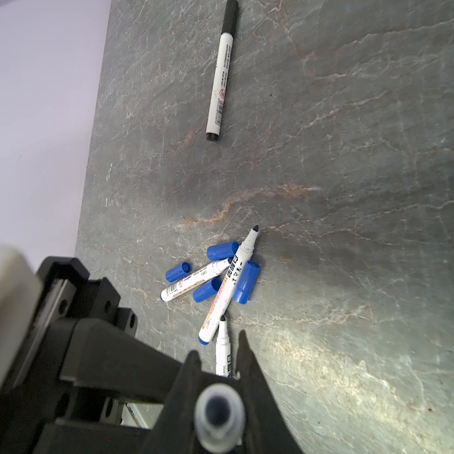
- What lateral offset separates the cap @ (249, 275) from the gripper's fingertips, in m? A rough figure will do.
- Right 0.03 m
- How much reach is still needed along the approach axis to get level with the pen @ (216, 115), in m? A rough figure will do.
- 0.22 m
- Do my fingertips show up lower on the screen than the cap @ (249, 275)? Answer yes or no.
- Yes
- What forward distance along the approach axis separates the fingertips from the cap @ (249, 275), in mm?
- 113 mm
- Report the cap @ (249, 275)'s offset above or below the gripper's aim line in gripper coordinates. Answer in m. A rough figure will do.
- Down 0.05 m
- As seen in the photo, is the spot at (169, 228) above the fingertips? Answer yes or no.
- Yes
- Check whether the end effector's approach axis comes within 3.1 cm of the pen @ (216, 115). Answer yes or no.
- No
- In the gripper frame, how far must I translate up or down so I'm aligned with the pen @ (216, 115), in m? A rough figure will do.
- Up 0.06 m
